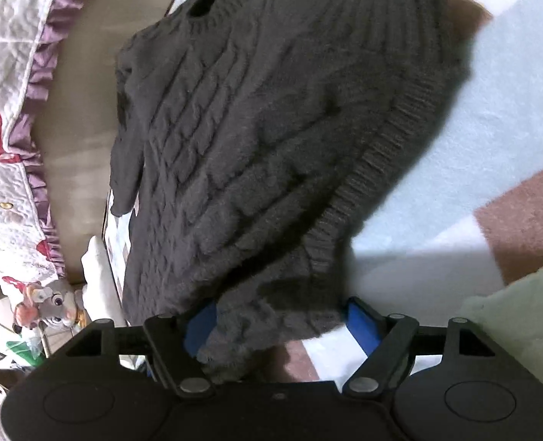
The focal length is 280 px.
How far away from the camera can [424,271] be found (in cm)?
11.5

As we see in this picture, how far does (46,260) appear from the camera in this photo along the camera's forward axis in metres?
0.79

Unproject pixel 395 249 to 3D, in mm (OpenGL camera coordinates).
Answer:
(58, -13, -125)

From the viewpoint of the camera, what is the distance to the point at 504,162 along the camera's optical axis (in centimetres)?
8.2

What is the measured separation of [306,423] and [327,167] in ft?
0.35

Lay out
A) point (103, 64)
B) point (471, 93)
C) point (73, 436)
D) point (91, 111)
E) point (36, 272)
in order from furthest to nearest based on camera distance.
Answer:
1. point (36, 272)
2. point (91, 111)
3. point (103, 64)
4. point (471, 93)
5. point (73, 436)

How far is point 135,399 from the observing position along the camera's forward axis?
4.6cm

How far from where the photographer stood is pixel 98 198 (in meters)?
0.67

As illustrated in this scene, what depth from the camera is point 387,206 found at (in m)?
0.13

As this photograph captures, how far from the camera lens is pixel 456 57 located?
87mm

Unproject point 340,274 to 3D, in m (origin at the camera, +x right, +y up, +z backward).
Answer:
(0.035, -0.027, -0.138)

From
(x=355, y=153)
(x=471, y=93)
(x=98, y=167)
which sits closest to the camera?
(x=471, y=93)

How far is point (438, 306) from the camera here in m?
0.11

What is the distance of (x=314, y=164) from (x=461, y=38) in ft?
0.31

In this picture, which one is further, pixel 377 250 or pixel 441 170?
pixel 377 250

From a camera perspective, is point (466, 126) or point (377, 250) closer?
point (466, 126)

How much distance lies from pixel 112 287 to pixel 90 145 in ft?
1.43

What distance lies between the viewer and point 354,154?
4.87 inches

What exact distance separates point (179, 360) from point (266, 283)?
77mm

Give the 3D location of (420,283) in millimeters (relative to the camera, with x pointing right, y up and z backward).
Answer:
(69, -28, -116)

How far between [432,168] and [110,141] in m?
0.60

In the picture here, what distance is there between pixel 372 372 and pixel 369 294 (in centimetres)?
8.3

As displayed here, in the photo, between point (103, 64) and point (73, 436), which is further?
point (103, 64)
